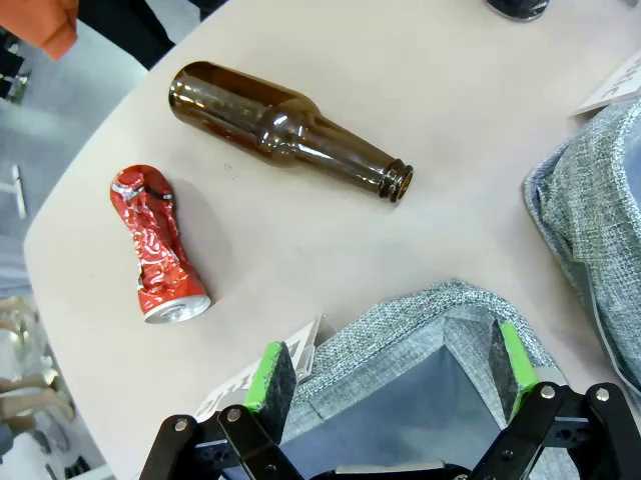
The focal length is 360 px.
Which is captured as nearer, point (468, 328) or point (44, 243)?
point (468, 328)

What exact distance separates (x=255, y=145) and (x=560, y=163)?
0.197 m

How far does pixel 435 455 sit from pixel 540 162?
0.214m

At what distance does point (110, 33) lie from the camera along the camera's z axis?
0.905 meters

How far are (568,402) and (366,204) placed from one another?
188mm

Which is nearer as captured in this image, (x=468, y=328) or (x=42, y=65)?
(x=468, y=328)

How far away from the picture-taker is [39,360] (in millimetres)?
1533

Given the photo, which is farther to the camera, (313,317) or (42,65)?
(42,65)

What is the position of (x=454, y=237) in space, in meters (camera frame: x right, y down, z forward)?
(0.089, -0.005, 0.230)

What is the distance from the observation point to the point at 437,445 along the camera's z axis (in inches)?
8.44

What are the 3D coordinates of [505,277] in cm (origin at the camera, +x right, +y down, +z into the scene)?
(12.1, 2.1, 21.7)

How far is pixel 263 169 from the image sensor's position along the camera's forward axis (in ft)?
0.900

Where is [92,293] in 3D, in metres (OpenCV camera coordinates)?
(-0.234, 0.050, 0.321)

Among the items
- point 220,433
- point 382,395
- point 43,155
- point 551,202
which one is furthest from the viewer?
point 43,155

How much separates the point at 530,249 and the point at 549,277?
23 mm

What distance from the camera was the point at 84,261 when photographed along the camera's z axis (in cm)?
32.9

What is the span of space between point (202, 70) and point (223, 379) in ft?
0.793

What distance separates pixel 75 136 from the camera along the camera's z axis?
176.5cm

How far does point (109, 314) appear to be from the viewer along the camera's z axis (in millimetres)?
311

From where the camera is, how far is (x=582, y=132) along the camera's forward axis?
16.3 centimetres

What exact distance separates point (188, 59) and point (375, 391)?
1.114ft

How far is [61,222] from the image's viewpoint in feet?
1.146

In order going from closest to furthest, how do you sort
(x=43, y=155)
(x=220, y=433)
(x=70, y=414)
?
(x=220, y=433), (x=70, y=414), (x=43, y=155)
